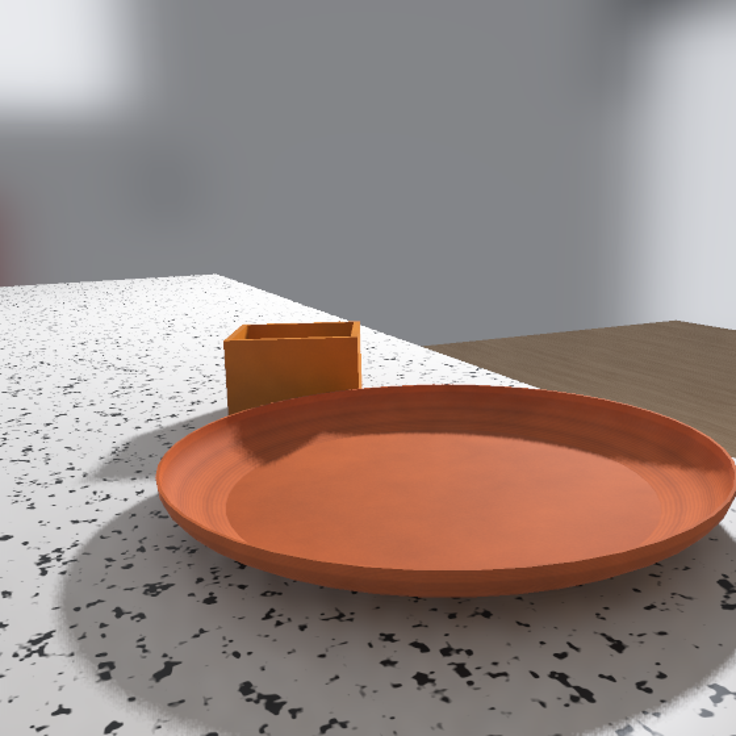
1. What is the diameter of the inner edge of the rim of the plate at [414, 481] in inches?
9
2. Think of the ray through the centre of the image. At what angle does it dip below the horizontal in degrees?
12
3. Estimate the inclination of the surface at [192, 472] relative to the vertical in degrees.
57
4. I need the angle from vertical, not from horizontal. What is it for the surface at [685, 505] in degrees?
68
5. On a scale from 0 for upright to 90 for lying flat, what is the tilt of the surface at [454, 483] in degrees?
90
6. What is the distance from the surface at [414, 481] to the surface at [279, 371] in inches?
5
